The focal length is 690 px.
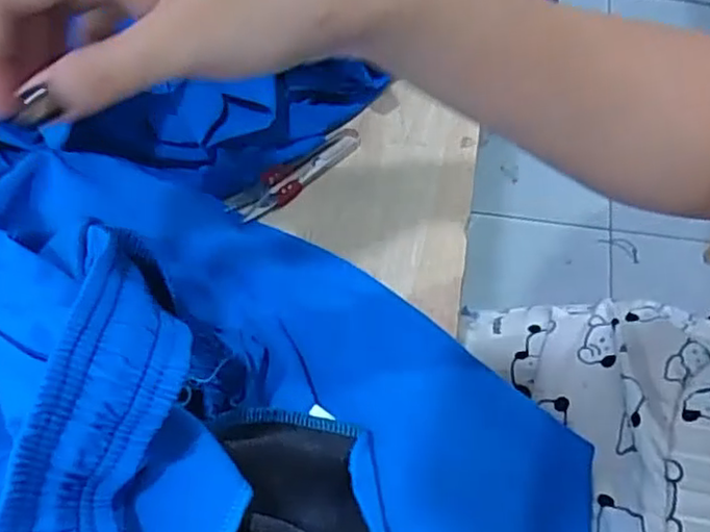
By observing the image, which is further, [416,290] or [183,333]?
[416,290]

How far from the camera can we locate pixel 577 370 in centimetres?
42.8

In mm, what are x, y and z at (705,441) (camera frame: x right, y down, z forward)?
(167, 84, 341)

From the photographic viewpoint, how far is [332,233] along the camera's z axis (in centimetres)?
44.4

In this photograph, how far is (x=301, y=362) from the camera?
37.0cm

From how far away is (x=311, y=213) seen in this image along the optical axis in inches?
17.74

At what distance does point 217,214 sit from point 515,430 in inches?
8.65

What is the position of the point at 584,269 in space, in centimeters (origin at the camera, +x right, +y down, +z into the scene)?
(42.2, 0.5, 129.4)

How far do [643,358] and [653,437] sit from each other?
7.0 centimetres

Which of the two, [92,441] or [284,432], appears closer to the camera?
[92,441]

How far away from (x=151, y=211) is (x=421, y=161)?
18.2 cm

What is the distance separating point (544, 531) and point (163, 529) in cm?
18.7

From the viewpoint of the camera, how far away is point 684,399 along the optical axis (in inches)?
14.57

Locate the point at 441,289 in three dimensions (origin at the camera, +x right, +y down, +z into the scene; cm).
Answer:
(5.3, 1.5, 42.9)

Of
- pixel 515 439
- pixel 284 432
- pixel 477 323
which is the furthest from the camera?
pixel 477 323

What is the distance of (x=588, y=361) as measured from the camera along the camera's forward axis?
43.3cm

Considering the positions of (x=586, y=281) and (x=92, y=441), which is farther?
(x=586, y=281)

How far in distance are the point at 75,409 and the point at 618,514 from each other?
10.07 inches

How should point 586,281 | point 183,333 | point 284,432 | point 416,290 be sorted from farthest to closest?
point 586,281 > point 416,290 > point 284,432 > point 183,333

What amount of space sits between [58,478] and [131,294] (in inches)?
2.75

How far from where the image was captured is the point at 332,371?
37.0 centimetres

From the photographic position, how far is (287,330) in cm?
38.8

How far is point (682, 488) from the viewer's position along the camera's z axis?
0.327 m
